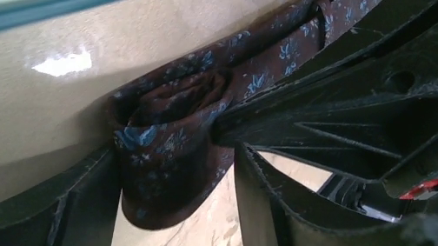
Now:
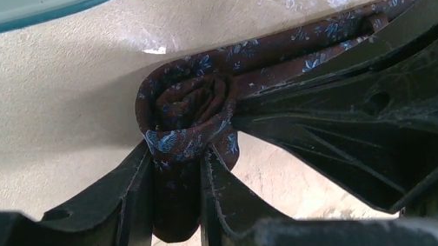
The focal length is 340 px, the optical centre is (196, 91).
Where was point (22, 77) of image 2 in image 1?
out of view
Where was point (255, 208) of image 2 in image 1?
on the gripper
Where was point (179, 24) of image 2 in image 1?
[157, 17]
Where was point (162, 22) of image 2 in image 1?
[141, 15]
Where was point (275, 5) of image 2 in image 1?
out of view
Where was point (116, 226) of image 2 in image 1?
on the gripper
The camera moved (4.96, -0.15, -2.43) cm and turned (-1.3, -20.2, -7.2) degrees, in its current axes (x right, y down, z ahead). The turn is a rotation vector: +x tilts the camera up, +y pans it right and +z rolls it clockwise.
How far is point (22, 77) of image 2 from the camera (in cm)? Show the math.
Same point in image 1: out of view, so can't triangulate
Estimated depth ~ 14.8 cm
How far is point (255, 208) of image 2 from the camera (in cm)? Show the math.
Same point in image 1: it moves with the camera, so can't triangulate
Estimated depth ~ 7.7 cm
